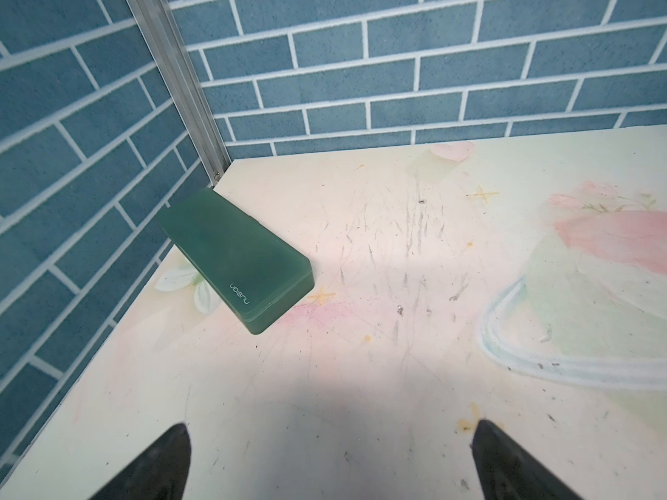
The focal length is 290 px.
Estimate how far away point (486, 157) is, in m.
0.34
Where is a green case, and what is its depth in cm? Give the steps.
Position in the image: (253, 269)
Opposite edges: (204, 277), (263, 226)
Apparent span = √((263 − 204)² + (277 − 226)²) = 78 px
True span ≈ 6.9 cm
Depth = focal length × true span / apparent span = 290 × 6.9 / 78 = 25.7 cm
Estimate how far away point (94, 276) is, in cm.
29.9
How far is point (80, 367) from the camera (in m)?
0.28
